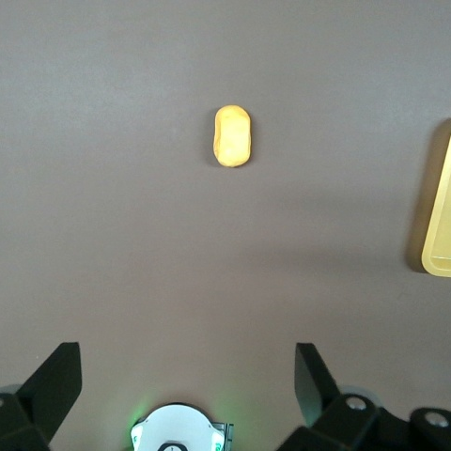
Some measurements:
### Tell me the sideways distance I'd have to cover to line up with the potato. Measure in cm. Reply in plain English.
Close to 4.3 cm right.

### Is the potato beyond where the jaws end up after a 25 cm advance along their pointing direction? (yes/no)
Yes.

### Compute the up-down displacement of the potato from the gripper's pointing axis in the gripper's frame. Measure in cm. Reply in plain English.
The potato is 16.6 cm up.

